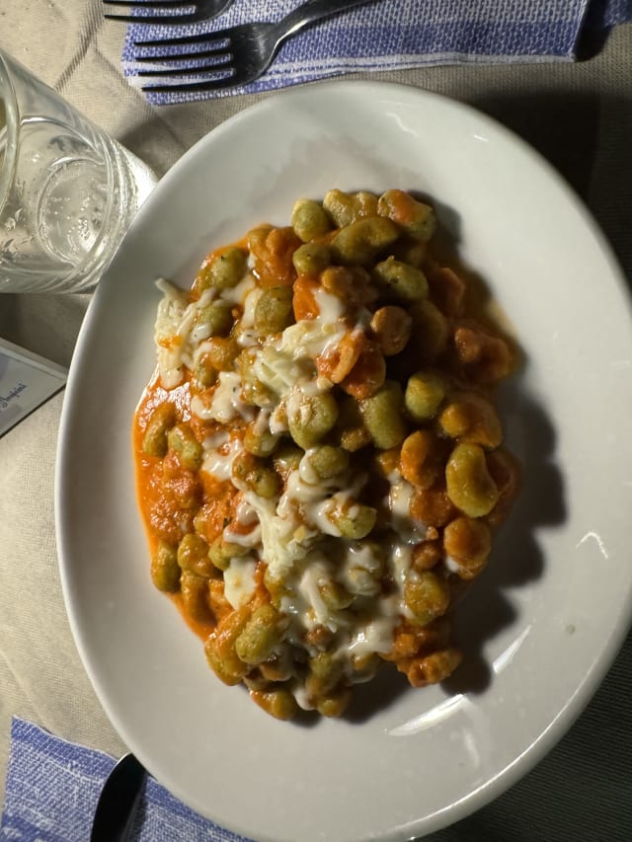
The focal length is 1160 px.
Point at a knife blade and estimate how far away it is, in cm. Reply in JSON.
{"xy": [118, 802], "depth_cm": 51.4}
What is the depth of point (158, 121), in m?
0.492
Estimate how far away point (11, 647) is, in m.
0.565
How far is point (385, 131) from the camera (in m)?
0.414
